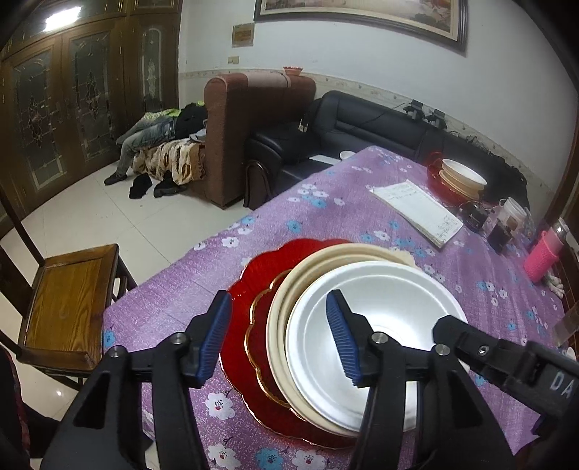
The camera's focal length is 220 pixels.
Is the cream bowl at (326,260) more distant from the camera than 11 centimetres?
Answer: yes
How far does the white bowl at (398,301) lie from the point of view of this shot? In centimeters, please.
Answer: about 15 centimetres
Does the camera see the spot at (395,315) at a greater distance than the red scalloped plate at (253,275)?
Answer: no
